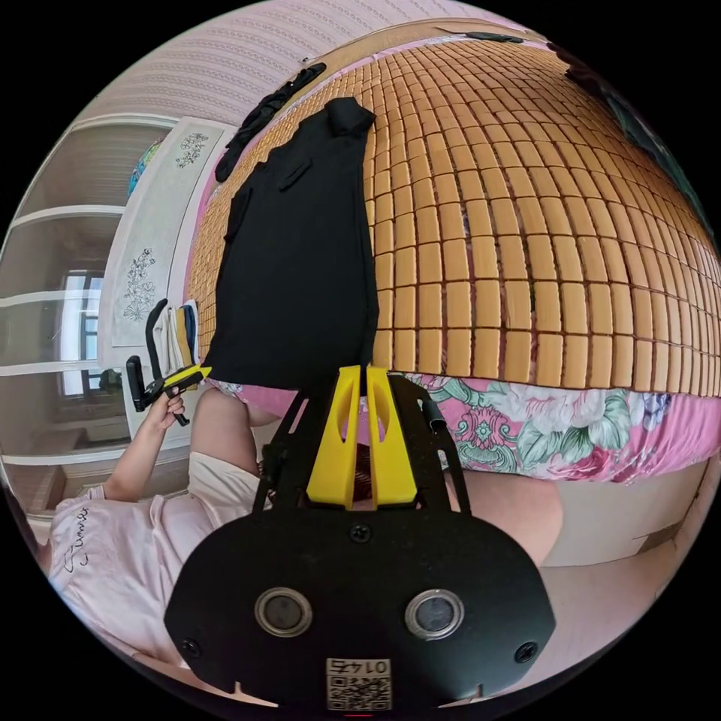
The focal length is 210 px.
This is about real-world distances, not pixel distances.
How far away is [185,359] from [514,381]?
0.996m

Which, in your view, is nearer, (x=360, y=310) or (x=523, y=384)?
(x=523, y=384)

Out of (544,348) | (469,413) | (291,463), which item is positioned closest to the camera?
(291,463)

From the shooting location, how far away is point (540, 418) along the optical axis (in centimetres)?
14.4

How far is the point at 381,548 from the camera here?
0.040 m

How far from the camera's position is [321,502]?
5.7cm

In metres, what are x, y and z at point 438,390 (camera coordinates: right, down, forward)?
(0.076, 0.022, 0.198)

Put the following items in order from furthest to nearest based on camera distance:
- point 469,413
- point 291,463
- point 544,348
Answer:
point 469,413
point 544,348
point 291,463

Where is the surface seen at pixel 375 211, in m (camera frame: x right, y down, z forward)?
(0.017, -0.199, 0.224)

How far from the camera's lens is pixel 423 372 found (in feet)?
0.666

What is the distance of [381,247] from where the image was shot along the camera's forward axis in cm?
22.1

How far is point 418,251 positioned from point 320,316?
138 millimetres

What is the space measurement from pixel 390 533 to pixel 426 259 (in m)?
0.220

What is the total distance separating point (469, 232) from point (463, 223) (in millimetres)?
12

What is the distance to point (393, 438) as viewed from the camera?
77 millimetres

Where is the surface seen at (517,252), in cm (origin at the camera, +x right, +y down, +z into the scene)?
(14.0, -10.3, 14.1)

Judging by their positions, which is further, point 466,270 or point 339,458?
point 466,270

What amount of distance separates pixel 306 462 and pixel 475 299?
185 millimetres

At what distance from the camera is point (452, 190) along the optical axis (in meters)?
0.164

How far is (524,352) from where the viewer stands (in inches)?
5.81

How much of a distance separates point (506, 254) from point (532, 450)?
18.1 centimetres

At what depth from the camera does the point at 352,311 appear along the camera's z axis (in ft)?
0.768

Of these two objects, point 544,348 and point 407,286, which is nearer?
point 544,348
